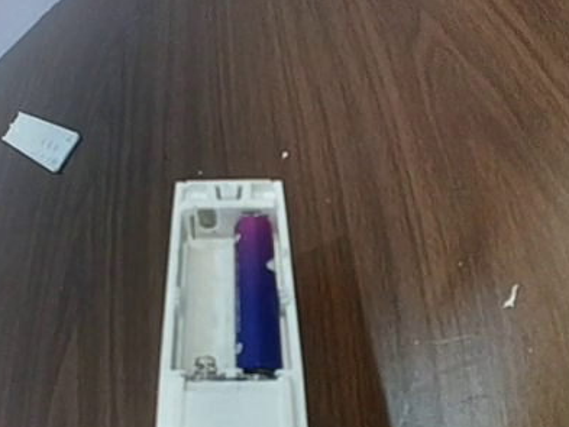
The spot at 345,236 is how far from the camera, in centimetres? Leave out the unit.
15
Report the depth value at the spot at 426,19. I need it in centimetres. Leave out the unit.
18
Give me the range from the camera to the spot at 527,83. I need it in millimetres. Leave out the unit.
145
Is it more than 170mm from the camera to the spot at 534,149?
no
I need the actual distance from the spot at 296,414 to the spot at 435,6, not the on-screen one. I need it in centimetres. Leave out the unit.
17
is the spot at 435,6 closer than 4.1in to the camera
no
